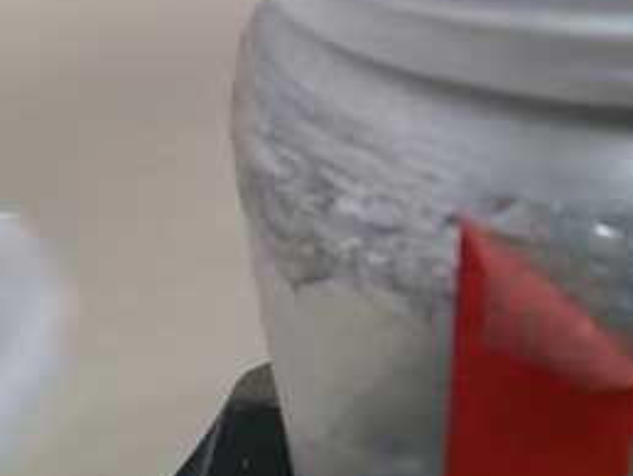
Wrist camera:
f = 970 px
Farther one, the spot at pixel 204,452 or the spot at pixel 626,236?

spot at pixel 204,452

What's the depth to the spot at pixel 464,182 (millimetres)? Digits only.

52

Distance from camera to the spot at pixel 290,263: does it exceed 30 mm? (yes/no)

Yes

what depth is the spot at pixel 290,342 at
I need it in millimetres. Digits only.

60

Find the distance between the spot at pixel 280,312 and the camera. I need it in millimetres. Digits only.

60

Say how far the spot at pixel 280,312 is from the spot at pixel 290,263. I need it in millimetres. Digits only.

4

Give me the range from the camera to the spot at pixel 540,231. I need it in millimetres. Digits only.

51

